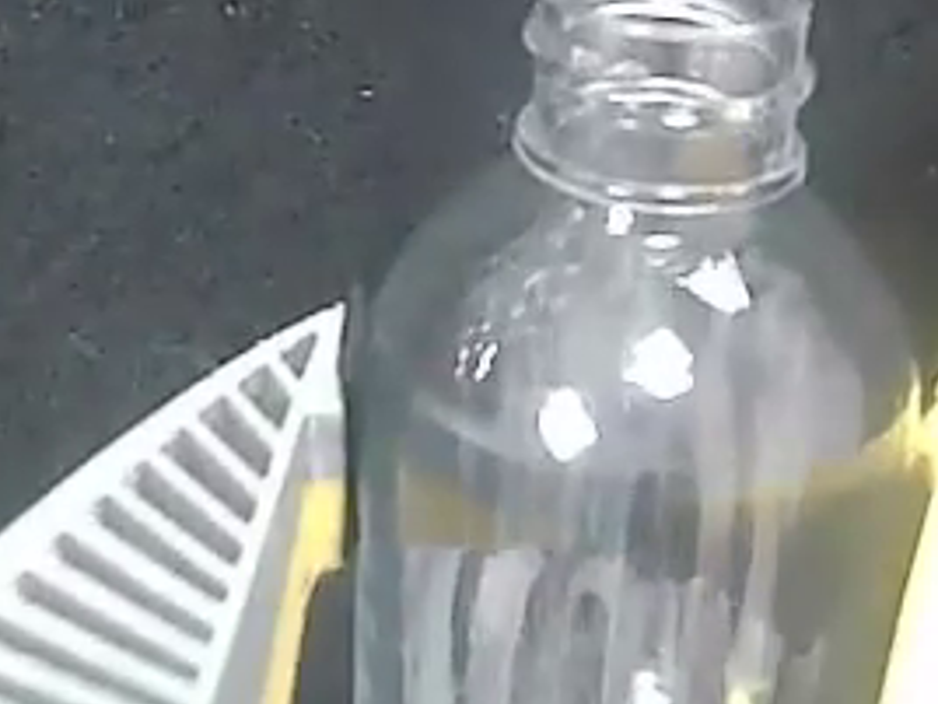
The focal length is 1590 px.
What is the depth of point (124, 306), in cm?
18.6
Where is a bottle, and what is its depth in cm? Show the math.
Pixel: (638, 488)
Edges: (355, 469), (915, 469)
Size in the image = 915 - 355 = 560 px
True size: about 4.2 cm
Depth = focal length * true size / size in the image = 1590 * 4.2 / 560 = 11.9 cm
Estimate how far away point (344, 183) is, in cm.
18.4
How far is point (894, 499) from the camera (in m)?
0.12
